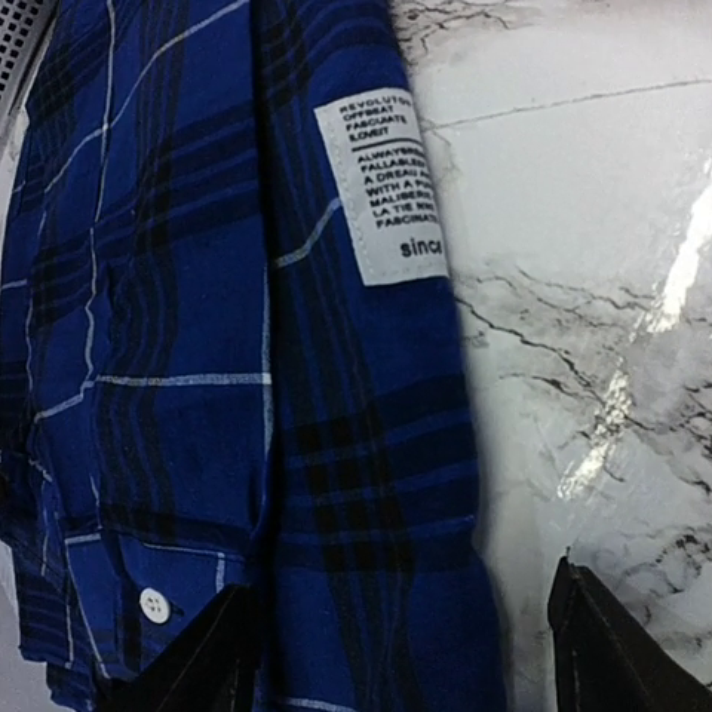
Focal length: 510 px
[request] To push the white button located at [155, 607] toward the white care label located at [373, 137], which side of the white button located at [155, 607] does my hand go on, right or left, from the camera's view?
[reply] Left.
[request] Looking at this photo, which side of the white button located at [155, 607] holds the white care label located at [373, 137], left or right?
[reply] Right.
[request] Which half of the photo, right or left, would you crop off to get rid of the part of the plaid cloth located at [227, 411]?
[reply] Left.
